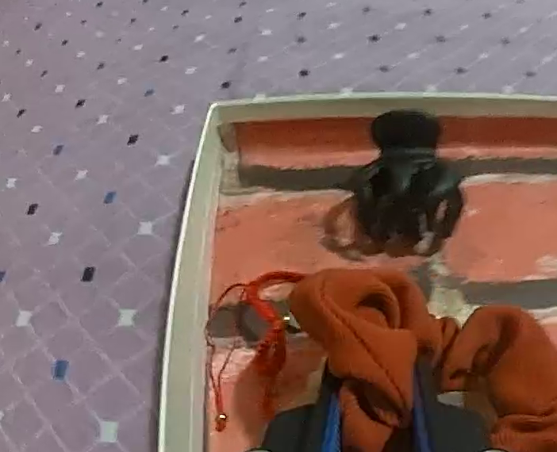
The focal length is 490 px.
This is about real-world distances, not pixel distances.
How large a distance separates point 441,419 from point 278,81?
0.870 ft

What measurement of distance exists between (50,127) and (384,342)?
29.0cm

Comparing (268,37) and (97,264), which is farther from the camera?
(268,37)

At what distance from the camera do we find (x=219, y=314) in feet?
0.63

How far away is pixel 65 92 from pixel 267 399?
0.28 metres

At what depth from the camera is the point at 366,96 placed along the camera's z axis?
0.23 m

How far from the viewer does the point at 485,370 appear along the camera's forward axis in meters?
0.11

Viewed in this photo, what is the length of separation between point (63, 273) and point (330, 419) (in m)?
0.17

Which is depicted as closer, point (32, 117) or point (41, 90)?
point (32, 117)

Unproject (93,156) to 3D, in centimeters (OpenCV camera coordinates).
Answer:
(-11.2, -4.1, 27.7)

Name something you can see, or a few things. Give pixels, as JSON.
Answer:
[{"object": "orange scrunchie", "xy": [436, 358]}]

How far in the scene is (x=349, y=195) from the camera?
0.763 feet

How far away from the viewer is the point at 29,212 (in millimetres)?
249

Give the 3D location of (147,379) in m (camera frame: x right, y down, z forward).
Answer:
(-0.052, 0.057, 0.177)

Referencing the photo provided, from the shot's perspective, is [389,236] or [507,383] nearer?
[507,383]

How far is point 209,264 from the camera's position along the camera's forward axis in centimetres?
20.6

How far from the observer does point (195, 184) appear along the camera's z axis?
19.9 centimetres

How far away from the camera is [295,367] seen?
0.17 m
